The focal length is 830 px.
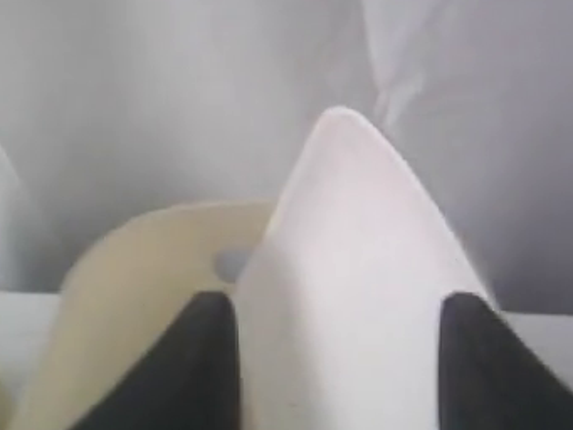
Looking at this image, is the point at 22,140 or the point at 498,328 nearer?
the point at 498,328

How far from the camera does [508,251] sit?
542mm

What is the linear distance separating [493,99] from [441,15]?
0.063 meters

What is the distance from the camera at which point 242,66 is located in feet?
1.557

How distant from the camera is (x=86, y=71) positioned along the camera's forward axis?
1.650 ft

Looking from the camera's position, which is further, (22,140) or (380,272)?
(22,140)

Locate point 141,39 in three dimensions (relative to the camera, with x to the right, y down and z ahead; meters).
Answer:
(-0.084, -0.101, 0.476)

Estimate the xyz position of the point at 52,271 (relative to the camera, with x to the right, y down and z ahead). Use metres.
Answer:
(-0.175, 0.041, 0.643)

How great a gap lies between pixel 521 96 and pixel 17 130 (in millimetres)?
323

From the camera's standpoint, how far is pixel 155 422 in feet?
0.285

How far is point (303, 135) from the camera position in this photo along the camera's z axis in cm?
50.5

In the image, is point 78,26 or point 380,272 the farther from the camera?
point 78,26

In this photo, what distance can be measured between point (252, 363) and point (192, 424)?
296 mm

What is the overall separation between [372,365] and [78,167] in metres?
0.323

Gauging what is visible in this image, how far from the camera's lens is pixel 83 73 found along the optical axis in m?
0.505

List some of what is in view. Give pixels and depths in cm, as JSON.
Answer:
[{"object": "plate", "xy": [341, 264], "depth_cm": 31.7}]

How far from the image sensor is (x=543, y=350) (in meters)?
0.480

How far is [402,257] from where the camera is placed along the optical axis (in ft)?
0.927
